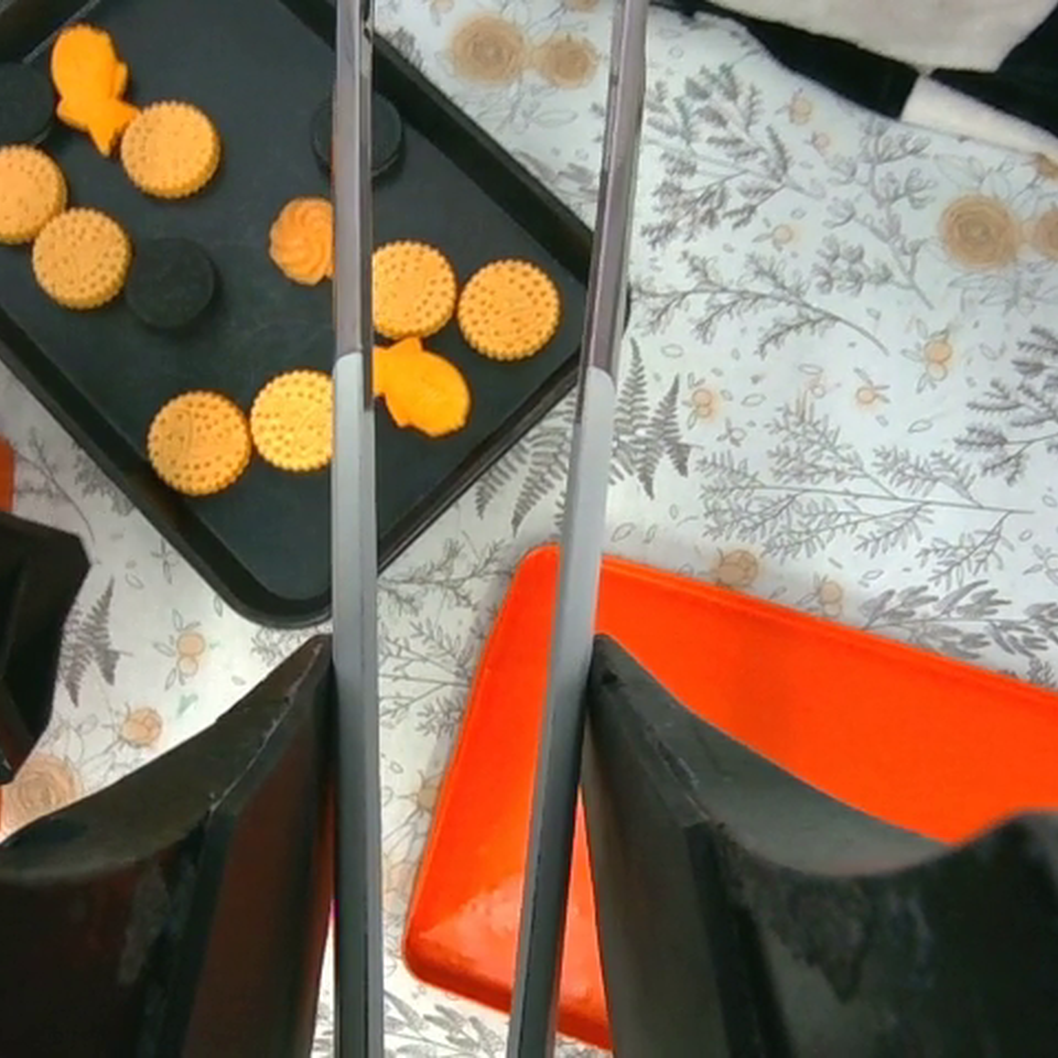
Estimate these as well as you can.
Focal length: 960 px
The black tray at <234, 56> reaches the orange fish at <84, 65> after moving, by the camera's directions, 72 mm to the left, 10 mm down and 13 mm back.
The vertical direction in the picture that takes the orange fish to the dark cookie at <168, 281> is down.
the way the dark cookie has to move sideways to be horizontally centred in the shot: right.
